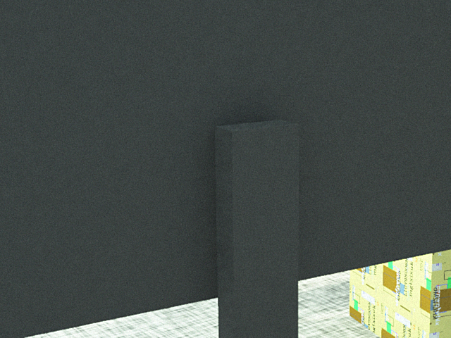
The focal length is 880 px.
Guess how far point 249,229 is from the lens. Give it in cm. Answer: About 63.0 cm.
Point 117,221 — depth in cm? Answer: About 60.8 cm.
Could you check which is nearer to the camera, point 367,273 or point 154,61? Answer: Point 154,61.
Checking: how far is point 304,299 from my camera right now in cm? Answer: About 107.3 cm.
quick q: point 225,309 under 30 cm from the cam? Write 1 for yes and 0 for no. Answer: 0
If you stretched a string from point 154,61 straight to point 367,273, how long would it be in cm? Answer: About 46.2 cm.
